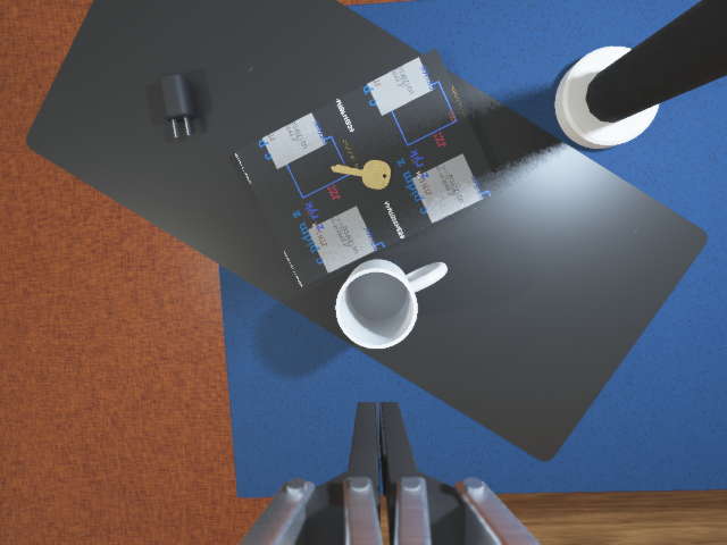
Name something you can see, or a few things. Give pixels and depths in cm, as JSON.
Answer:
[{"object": "key", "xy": [368, 173], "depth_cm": 42.2}, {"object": "book", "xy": [354, 134], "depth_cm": 42.2}, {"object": "mug", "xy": [382, 301], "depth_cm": 44.4}]

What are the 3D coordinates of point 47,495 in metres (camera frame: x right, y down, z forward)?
(-0.993, 0.701, 1.339)

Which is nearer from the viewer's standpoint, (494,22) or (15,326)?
(494,22)

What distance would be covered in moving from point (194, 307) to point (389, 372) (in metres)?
0.955

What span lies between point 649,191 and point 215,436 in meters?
1.276

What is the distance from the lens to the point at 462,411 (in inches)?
17.96

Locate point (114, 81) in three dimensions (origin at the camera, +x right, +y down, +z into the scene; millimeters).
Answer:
(-255, -196, 437)

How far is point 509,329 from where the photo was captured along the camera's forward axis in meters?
0.445

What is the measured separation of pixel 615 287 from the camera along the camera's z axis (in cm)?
43.6

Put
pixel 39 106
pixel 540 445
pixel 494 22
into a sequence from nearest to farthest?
1. pixel 494 22
2. pixel 540 445
3. pixel 39 106

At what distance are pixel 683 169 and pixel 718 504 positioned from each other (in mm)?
577

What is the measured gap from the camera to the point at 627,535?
61.1 centimetres

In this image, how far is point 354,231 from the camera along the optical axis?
0.432 meters

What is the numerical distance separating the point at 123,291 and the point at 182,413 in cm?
40.7

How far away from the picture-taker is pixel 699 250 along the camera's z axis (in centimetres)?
42.8

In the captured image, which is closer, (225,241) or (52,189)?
(225,241)

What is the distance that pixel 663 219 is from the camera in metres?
0.427

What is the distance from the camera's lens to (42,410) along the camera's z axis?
1310 millimetres
